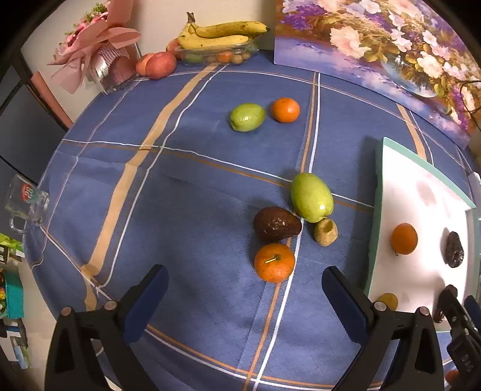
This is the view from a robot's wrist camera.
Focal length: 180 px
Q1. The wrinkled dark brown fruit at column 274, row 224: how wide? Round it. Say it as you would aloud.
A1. four centimetres

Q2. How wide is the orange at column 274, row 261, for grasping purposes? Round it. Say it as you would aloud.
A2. three centimetres

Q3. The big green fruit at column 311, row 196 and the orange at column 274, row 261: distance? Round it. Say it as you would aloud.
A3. seven centimetres

